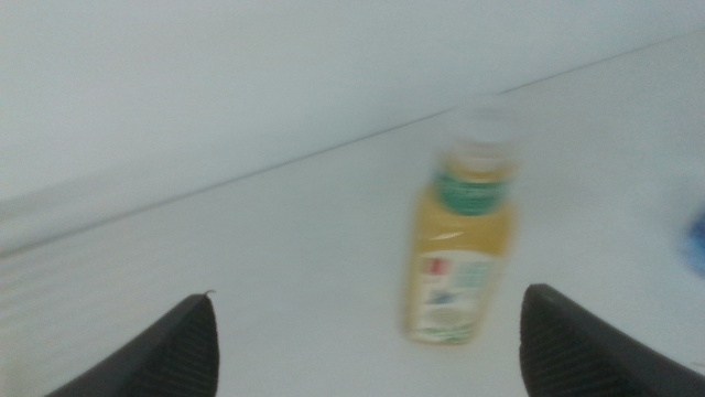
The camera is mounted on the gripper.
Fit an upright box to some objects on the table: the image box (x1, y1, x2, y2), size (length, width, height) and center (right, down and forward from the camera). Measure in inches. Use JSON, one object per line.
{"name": "yellow juice bottle", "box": [405, 109, 516, 344], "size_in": [2.2, 1.4, 7.9], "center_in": [2.6, 1.6, 12.6]}

